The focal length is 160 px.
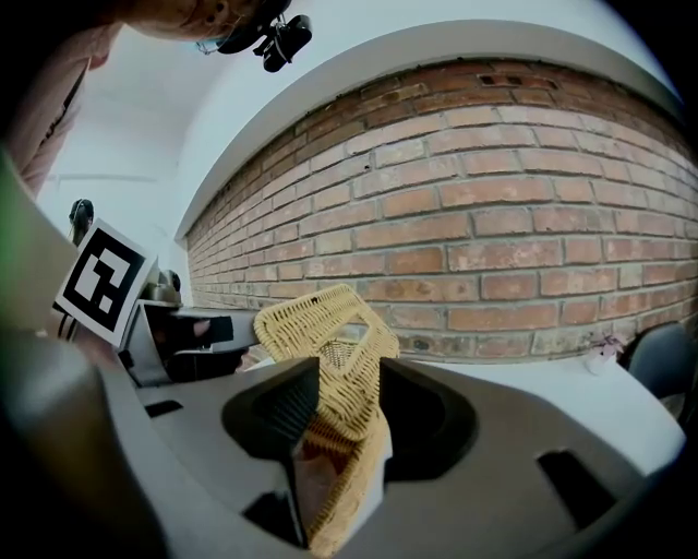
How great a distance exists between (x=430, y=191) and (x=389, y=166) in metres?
0.101

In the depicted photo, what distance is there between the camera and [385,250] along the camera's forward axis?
1.074 ft

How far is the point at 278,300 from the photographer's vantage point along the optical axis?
0.514 meters

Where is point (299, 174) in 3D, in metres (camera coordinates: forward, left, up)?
(0.417, 0.145, 0.299)

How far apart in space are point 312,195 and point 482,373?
0.546m

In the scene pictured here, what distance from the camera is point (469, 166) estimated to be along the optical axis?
0.750 feet

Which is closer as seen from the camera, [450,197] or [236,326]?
[236,326]

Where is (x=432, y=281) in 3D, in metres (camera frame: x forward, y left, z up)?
(0.290, -0.155, -0.006)

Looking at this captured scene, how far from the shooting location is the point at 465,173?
23.5 centimetres

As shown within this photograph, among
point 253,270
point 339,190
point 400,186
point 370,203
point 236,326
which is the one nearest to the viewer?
point 236,326

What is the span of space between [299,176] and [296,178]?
1.4 cm

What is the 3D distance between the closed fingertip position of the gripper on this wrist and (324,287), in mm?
313

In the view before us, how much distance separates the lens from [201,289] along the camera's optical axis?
1024 millimetres

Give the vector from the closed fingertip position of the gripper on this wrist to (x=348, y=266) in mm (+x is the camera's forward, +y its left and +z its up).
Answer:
(266, -4, 78)

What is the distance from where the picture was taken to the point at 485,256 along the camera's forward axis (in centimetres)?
23.9

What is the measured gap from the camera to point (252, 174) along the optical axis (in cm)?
53.3

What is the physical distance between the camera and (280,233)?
47.3cm

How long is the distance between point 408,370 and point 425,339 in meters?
0.271

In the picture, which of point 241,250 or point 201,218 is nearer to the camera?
point 241,250

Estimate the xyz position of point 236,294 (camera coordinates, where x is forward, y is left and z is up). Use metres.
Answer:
(0.672, 0.526, -0.075)

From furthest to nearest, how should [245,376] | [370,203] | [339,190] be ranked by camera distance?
1. [339,190]
2. [370,203]
3. [245,376]

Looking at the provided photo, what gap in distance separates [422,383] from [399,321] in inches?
10.97

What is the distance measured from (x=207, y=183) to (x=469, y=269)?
0.996 m

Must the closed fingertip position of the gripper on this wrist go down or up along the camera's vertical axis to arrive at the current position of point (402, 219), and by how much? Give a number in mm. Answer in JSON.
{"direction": "up", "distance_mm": 167}

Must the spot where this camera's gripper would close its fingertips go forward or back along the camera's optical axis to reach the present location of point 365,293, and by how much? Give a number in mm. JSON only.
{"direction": "forward", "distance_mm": 251}

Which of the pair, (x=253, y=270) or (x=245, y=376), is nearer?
(x=245, y=376)

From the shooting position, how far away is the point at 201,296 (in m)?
1.040
